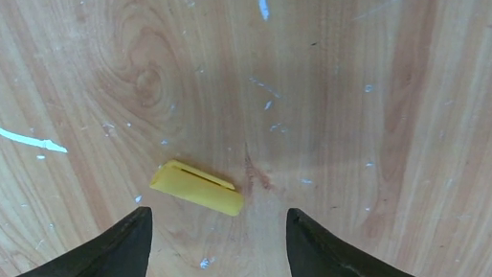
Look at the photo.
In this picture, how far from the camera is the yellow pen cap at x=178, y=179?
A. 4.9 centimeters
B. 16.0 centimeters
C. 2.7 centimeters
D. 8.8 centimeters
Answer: B
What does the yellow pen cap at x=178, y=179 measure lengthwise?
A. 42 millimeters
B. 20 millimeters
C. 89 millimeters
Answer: A
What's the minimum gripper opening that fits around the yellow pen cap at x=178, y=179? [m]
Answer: 0.014 meters.
